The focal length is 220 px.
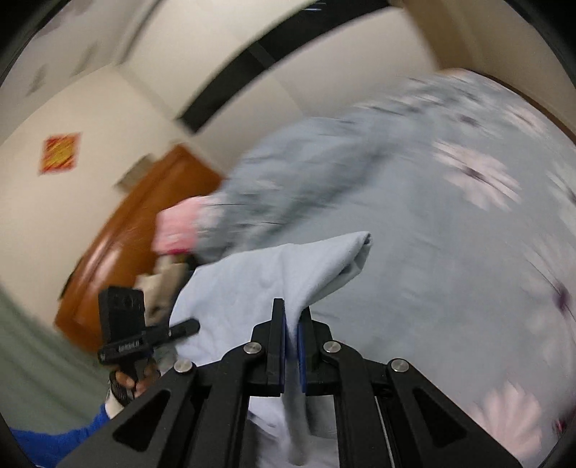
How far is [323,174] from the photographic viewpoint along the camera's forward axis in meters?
0.640

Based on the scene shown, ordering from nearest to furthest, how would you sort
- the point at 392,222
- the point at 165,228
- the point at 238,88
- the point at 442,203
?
the point at 442,203 < the point at 392,222 < the point at 165,228 < the point at 238,88

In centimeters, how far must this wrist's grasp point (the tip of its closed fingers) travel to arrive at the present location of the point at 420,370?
30.9

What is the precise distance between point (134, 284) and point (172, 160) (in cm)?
99.8

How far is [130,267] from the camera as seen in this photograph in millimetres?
1091

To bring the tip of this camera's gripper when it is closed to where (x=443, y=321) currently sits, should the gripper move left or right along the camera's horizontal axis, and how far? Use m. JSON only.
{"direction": "right", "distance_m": 0.263}

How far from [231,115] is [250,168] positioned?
1.103m

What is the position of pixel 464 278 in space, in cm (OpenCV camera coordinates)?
(31.6, 5.9, 29.6)

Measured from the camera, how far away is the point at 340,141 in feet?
2.099

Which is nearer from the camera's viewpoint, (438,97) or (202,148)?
(438,97)

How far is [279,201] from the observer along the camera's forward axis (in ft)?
2.394

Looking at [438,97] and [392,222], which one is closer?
[392,222]

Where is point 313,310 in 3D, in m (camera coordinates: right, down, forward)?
(0.060, 0.150, 0.489)

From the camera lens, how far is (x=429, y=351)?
0.278 meters

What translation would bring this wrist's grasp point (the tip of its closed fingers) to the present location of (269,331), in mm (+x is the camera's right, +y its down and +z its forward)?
(-9, 3, -34)

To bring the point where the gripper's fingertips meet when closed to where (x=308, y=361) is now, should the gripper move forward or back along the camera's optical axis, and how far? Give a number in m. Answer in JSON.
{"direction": "back", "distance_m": 0.053}

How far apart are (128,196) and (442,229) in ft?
5.424

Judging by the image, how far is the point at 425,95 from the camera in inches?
24.00

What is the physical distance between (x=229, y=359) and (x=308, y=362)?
0.099ft

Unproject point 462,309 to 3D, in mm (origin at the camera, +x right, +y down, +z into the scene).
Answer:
(295, 107, 274)

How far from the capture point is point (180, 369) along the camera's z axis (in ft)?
0.208

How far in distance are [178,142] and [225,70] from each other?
77.6 cm

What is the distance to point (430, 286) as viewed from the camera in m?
0.337

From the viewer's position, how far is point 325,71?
114.1cm

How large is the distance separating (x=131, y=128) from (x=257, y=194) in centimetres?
149.6

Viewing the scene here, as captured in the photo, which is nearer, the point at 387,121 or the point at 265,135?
the point at 387,121

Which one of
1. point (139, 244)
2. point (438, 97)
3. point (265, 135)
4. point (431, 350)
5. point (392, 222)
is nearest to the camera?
point (431, 350)
